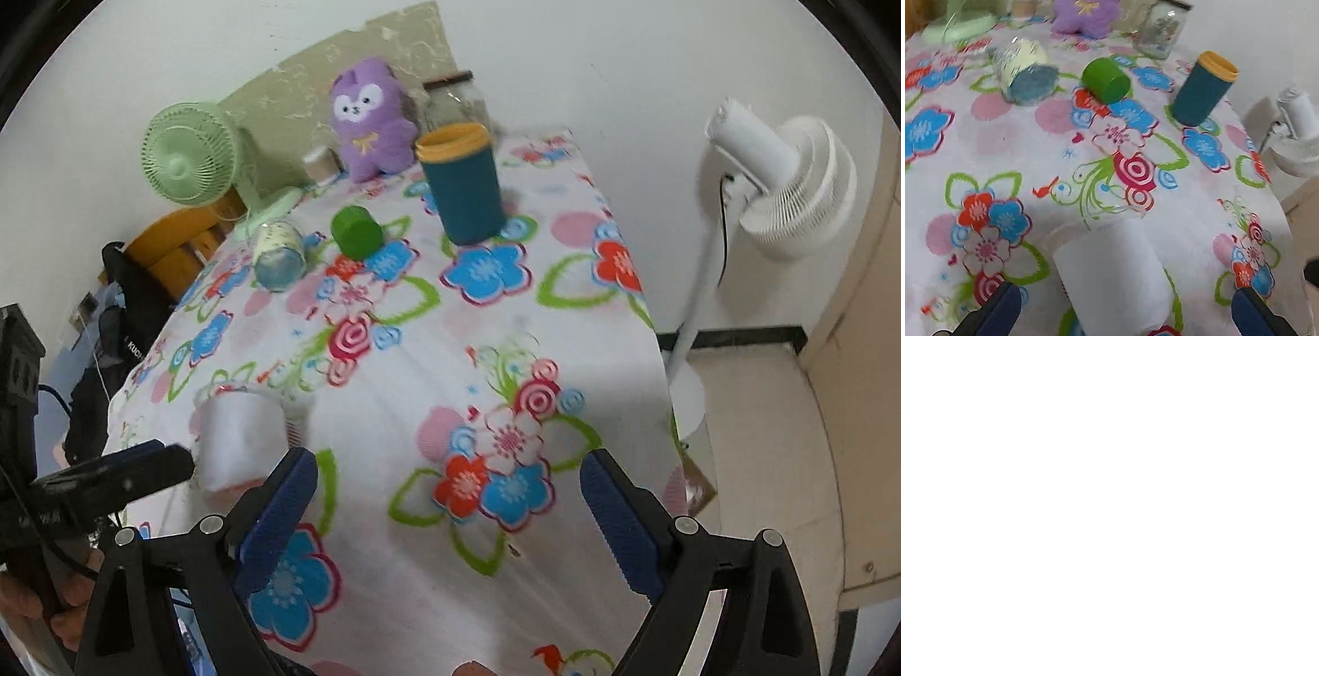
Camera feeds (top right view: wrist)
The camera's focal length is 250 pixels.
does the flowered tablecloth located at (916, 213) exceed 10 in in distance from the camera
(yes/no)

no

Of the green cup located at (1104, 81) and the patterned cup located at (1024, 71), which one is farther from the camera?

It would be the green cup.

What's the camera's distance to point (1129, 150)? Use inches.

Estimated at 11.4 in.

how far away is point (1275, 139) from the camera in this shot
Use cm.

Somewhere near 65.6 cm.

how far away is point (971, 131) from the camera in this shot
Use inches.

9.8 in.

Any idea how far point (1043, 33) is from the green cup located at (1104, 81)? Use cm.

My estimate is 26.4 cm.

